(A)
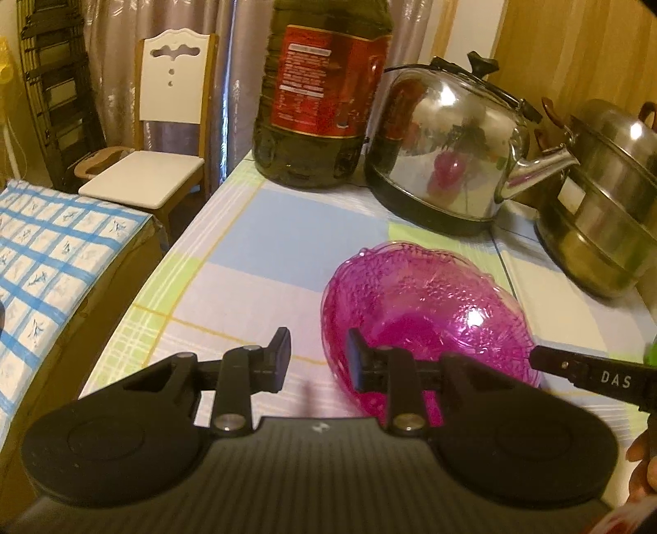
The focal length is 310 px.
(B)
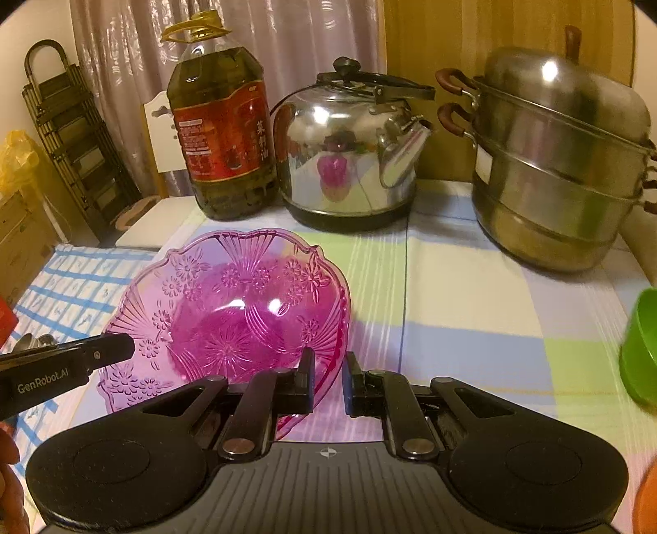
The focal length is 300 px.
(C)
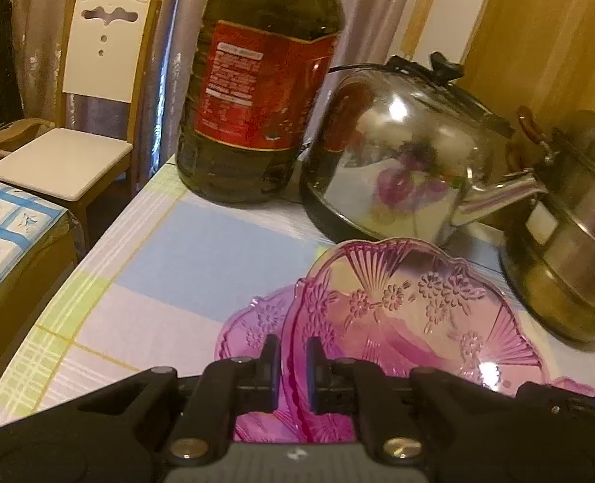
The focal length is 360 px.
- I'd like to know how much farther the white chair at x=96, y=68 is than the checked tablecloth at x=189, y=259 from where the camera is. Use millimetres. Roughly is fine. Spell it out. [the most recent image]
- Six hundred ninety-six millimetres.
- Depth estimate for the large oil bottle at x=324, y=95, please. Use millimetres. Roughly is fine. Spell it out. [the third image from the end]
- Three hundred nineteen millimetres.
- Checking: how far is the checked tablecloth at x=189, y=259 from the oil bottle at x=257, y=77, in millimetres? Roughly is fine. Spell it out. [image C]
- One hundred ninety-six millimetres.
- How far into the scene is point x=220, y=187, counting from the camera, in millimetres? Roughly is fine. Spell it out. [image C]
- Four hundred twenty-seven millimetres.
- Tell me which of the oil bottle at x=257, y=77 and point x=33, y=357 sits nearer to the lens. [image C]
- Point x=33, y=357.
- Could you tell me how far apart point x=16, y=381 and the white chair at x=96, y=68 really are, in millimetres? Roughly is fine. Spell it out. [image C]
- One thousand two hundred twenty-nine millimetres.
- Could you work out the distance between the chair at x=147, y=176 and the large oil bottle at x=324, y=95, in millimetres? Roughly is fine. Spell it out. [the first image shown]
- Nine hundred forty-eight millimetres.
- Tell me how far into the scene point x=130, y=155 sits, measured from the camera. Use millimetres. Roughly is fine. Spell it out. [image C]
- One thousand one hundred eighty-four millimetres.
